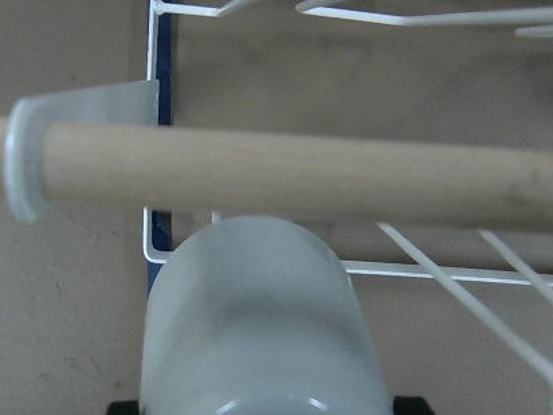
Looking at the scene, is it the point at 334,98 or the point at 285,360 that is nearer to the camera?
the point at 285,360

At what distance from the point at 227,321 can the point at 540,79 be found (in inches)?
7.42

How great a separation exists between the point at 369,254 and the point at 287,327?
14.2 centimetres

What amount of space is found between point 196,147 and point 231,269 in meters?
0.075

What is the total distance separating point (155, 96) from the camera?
258 millimetres

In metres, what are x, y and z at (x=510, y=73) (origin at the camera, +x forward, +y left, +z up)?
(0.267, -0.096, 0.055)

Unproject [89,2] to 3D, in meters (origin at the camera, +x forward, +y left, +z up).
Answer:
(0.252, 0.077, 0.085)

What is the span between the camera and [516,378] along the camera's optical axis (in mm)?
296

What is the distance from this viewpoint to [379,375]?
5.86 inches

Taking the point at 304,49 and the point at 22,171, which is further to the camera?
the point at 304,49

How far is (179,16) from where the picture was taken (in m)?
0.253

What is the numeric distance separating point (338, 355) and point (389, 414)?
0.016 metres

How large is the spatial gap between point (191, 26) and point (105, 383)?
0.166m

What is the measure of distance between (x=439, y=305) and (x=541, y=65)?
4.35 inches

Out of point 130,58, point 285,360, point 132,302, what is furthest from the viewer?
point 132,302

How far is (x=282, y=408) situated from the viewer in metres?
0.123

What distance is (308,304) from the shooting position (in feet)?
0.504

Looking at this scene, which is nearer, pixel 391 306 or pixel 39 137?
pixel 39 137

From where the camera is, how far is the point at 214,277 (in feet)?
0.543

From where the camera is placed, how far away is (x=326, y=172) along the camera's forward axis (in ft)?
0.314

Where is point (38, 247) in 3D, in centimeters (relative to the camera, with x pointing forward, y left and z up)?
(27.2, 10.7, -1.8)

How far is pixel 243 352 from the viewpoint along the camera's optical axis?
136 millimetres

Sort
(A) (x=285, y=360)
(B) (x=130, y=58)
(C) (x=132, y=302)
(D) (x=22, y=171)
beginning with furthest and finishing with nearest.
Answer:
(C) (x=132, y=302) → (B) (x=130, y=58) → (A) (x=285, y=360) → (D) (x=22, y=171)
